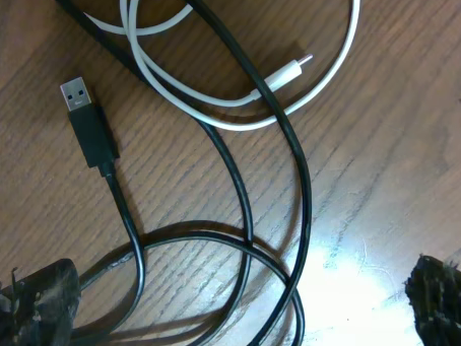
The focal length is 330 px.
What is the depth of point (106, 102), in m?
0.152
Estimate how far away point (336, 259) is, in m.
0.175
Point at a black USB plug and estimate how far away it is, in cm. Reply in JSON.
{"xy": [93, 134], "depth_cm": 14.9}
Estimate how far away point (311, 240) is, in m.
0.172
